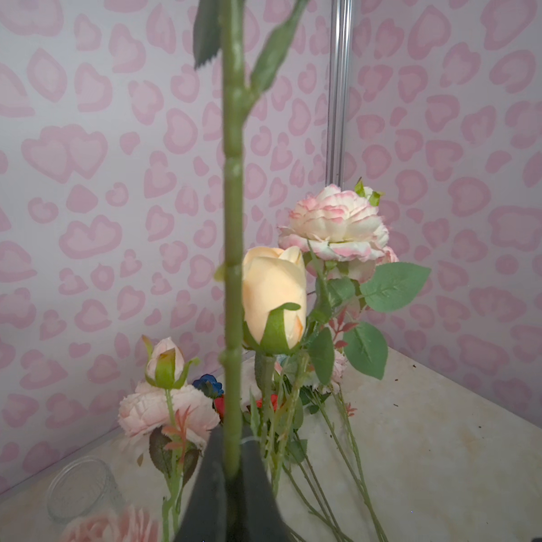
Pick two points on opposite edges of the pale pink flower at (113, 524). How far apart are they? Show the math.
Physical span ≈ 4.8 cm
Opposite edges: (70, 524), (158, 524)
Apparent span = 158 − 70 = 88 px
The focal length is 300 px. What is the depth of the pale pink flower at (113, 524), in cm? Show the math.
Distance = focal length × physical span ÷ apparent span = 300 × 4.8 ÷ 88 = 16.4 cm
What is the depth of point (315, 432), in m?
0.572
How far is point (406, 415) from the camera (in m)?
0.585
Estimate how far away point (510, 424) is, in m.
0.551
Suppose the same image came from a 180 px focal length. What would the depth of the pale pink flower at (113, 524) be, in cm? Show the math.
Distance = focal length × physical span ÷ apparent span = 180 × 4.8 ÷ 88 = 9.8 cm
